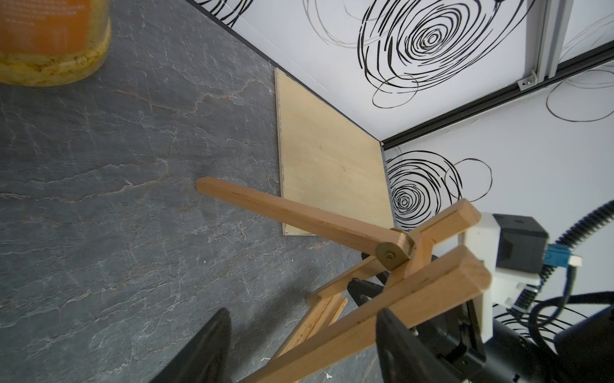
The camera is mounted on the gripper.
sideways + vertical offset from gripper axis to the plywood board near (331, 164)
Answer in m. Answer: right 0.059 / down 0.072
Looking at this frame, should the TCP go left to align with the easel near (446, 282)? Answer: Nope.
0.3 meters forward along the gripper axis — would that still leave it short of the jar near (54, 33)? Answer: Nope.
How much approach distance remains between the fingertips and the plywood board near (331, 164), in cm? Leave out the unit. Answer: 39.1
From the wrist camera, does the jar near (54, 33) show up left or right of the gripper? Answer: left
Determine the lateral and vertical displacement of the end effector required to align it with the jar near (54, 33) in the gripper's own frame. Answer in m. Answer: left 0.168 / up 0.113
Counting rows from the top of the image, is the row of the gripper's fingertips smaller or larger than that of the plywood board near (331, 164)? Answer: Larger.
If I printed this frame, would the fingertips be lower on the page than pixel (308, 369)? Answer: Nope.
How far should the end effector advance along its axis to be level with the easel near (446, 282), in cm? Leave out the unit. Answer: 0.7
